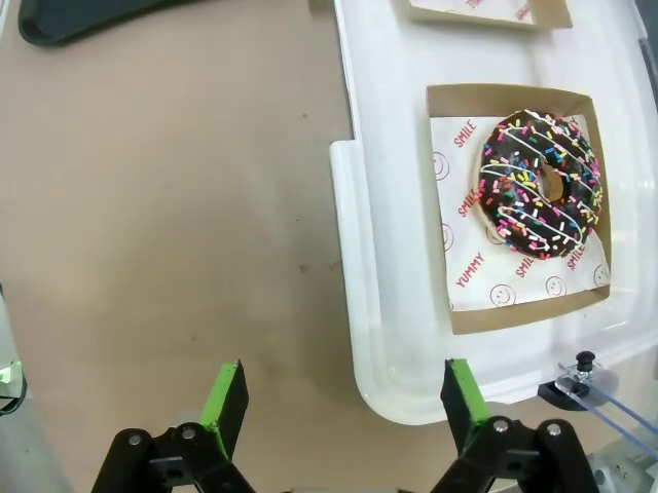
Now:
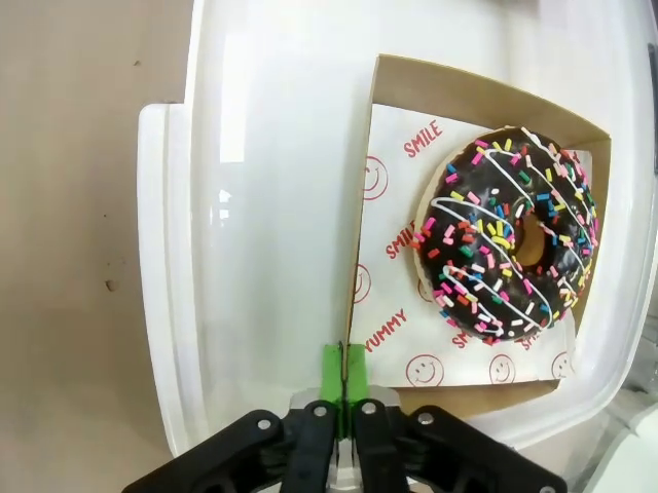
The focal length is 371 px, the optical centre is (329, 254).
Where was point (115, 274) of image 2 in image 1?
[307, 259]
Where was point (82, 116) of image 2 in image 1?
[270, 154]
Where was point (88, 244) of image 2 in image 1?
[285, 241]
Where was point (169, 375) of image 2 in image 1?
[360, 317]
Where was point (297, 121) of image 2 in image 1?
[419, 145]
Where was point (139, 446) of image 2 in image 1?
[319, 397]
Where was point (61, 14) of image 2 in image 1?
[232, 83]
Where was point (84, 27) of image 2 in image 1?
[256, 92]
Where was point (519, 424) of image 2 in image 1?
[600, 348]
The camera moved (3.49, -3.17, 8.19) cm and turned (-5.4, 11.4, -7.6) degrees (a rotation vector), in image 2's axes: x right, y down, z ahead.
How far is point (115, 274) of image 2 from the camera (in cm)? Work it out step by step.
In image 1: (307, 259)
Lens distortion: too large to triangulate
Depth ≈ 14.2 cm
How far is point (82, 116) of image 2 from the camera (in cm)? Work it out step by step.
In image 1: (270, 154)
Lens distortion: too large to triangulate
Depth ≈ 12.5 cm
